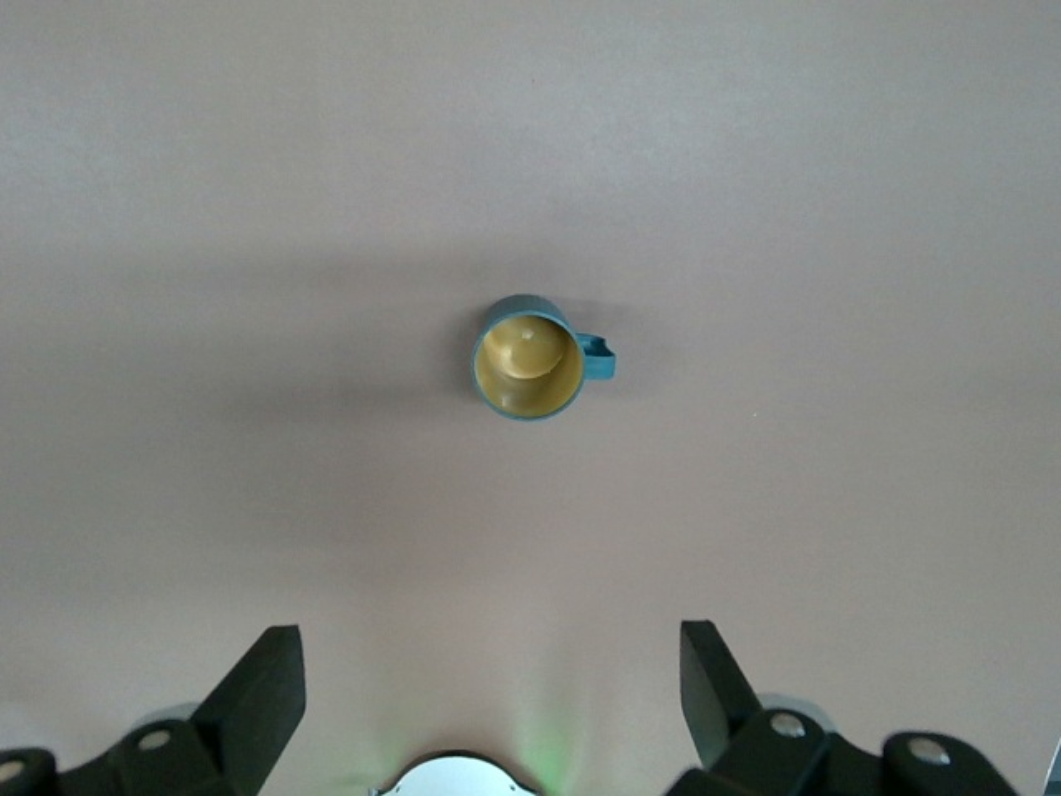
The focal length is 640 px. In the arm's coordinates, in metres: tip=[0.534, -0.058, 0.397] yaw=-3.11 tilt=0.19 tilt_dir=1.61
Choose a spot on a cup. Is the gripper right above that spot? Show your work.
Cup: pixel (532, 364)
Where the gripper would land: (515, 330)
Gap right in the image ≈ 0.014 m
Gap up in the image ≈ -0.029 m
Image right, in the arm's axes = (cos(yaw), sin(yaw)) = (cos(-3.11), sin(-3.11)) = (-1.000, -0.032)
Image up, in the arm's axes = (-sin(yaw), cos(yaw)) = (0.032, -1.000)
Move = gap right × image right + gap up × image up = 0.014 × (-1.000, -0.032) + (-0.029) × (0.032, -1.000) = (-0.015, 0.029) m
Target = tip + move = (0.534, -0.058) + (-0.015, 0.029) = (0.519, -0.029) m
Length of the move = √((-0.015)² + 0.029²) = 0.033 m
Lined up (within 0.02 m)? 0.033 ≥ 0.02, so no
